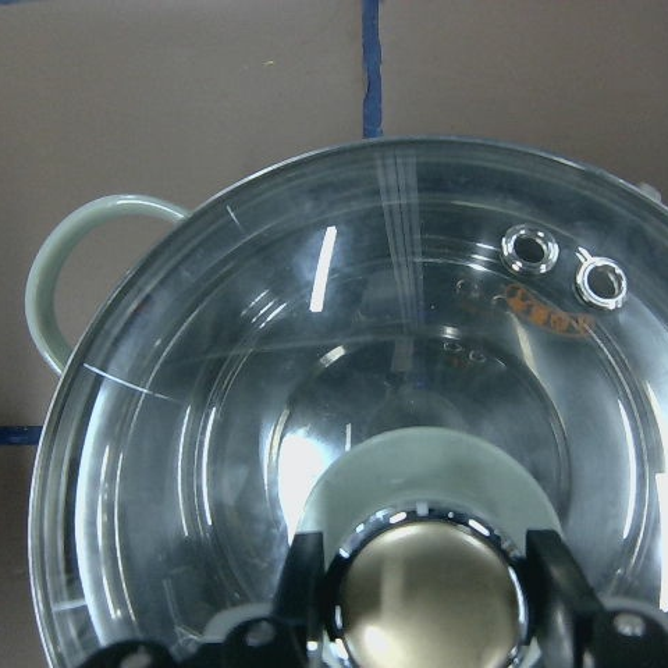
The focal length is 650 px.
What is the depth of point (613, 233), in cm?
20.0
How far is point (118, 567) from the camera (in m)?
0.205
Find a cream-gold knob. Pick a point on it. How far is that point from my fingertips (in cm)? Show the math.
Where the fingertips would meet: pixel (423, 567), depth ≈ 16.0 cm
Cream-gold knob: pixel (423, 604), depth ≈ 13.3 cm
Forward = object depth - fingertip depth = 13.3 - 16.0 = -2.7 cm
Right of the fingertips ≈ -0.2 cm
Down from the fingertips ≈ -0.2 cm
Total distance = √(forward² + right² + down²) = √((-2.7)² + (-0.2)² + (-0.2)²) = 2.7 cm
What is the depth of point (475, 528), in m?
0.137
